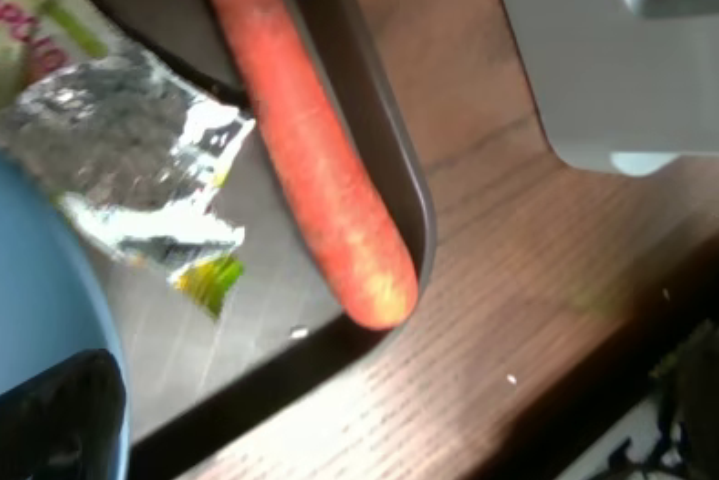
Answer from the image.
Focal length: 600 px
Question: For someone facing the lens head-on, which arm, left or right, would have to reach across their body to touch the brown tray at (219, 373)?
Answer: left

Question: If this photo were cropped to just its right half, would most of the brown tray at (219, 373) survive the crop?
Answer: no

